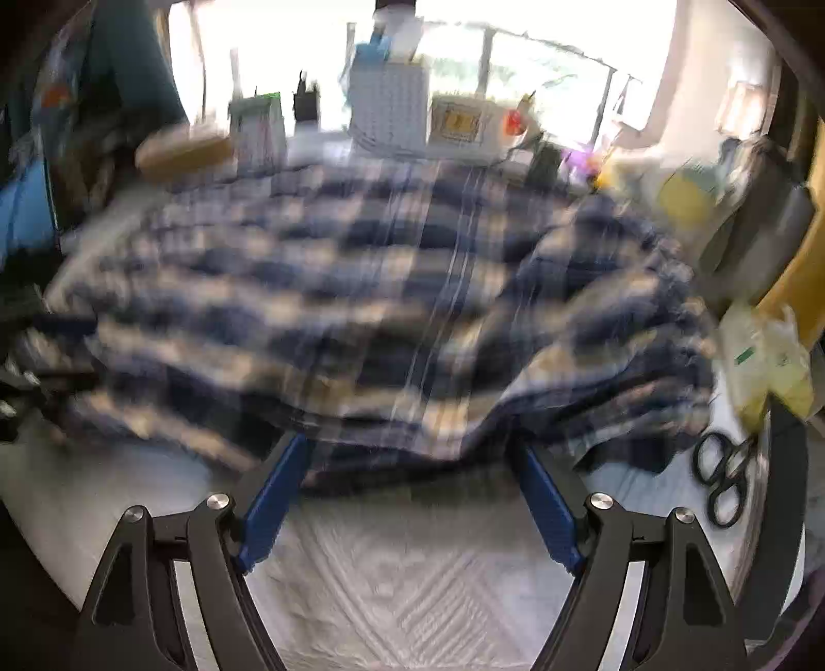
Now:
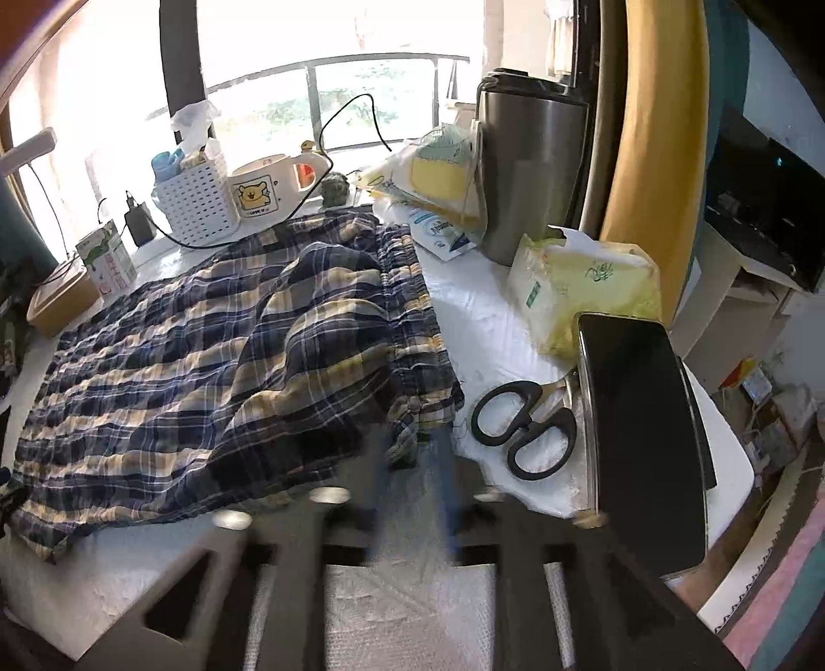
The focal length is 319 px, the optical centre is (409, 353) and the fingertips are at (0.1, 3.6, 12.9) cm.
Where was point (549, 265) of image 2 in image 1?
[764, 337]
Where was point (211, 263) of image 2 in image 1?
[433, 168]
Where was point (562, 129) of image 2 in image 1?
[800, 212]
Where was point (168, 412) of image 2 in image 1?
[352, 321]
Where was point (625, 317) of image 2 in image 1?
[786, 408]
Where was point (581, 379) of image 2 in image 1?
[760, 448]
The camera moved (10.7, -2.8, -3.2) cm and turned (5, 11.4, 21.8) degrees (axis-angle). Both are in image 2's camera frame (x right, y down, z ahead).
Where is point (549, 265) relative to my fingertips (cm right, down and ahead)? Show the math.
In image 1: (764, 337)
Lens distortion: too large to triangulate
Depth ~ 19.1 cm
Right of the camera ~ 9.3 cm
Down from the camera ~ -5.8 cm
From the fingertips = (right, down, depth) - fingertips = (9.3, -5.8, 19.1) - (0.1, 3.6, 12.9) = (9.2, -9.4, 6.2) cm
Between the fingers? no
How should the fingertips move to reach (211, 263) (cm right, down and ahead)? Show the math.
In image 1: (433, 168)
Lens distortion: too large to triangulate
Depth ~ 25.4 cm
Right of the camera ~ -19.0 cm
Down from the camera ~ -8.6 cm
From the fingertips = (right, down, depth) - fingertips = (-19.0, -8.6, 25.4) - (0.1, 3.6, 12.9) = (-19.1, -12.2, 12.5) cm
Between the fingers? no
